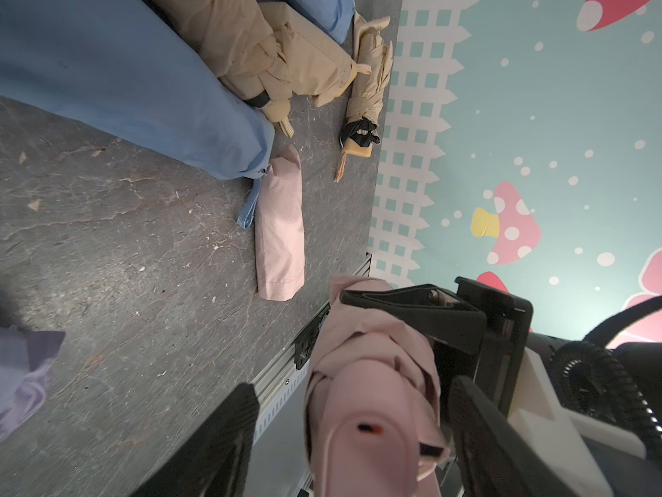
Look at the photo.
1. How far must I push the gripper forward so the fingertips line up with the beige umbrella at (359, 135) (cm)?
43.4
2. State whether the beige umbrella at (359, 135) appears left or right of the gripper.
right
